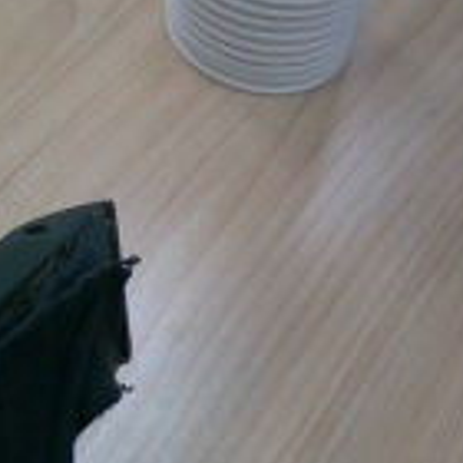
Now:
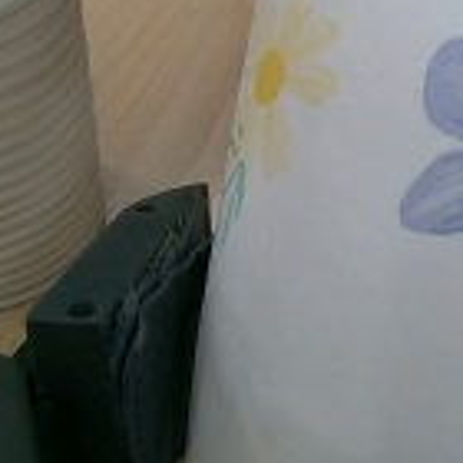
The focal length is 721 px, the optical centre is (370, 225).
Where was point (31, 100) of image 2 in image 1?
out of view
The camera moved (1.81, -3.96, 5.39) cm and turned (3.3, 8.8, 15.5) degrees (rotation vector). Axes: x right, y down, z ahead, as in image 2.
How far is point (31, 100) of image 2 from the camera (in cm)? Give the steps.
Same point in image 1: out of view, so can't triangulate
Estimated depth ≈ 16.1 cm
